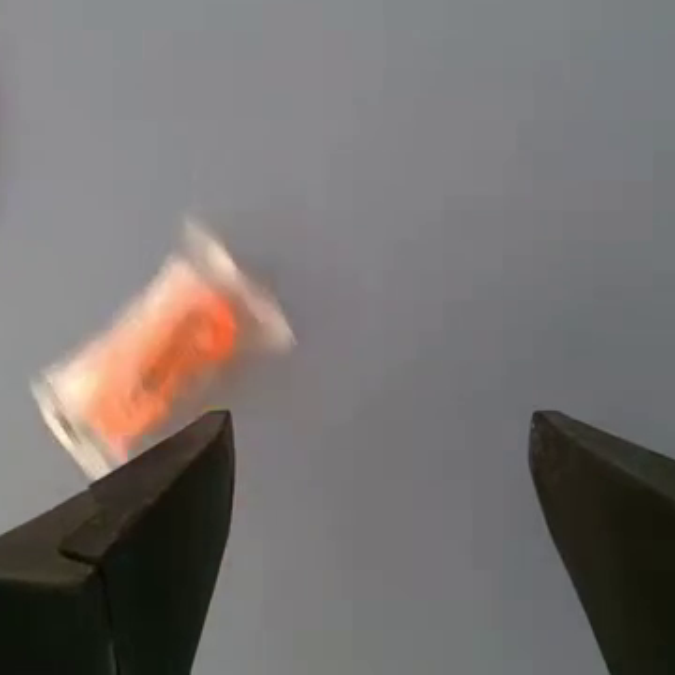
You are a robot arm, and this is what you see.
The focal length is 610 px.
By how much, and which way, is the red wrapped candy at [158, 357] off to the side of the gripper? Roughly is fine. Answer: left: 49 millimetres
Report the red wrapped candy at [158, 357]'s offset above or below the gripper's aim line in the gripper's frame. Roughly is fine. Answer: up: 4 millimetres
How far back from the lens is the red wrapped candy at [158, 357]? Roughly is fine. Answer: 140 millimetres
